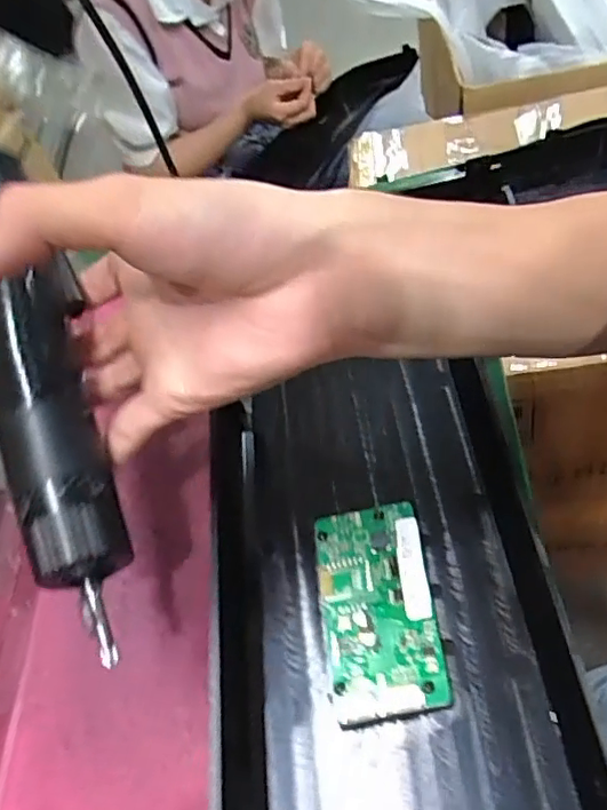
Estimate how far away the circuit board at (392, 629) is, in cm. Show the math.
Opposite edges: (352, 510), (394, 721)
Physical size: about 9.5 cm
Size in pixels = sqrt((394 - 352)^2 + (721 - 510)^2) = 215 px
Focal length: about 650 px
Depth = focal length * physical size / size in pixels = 650 * 9.5 / 215 = 28.7 cm
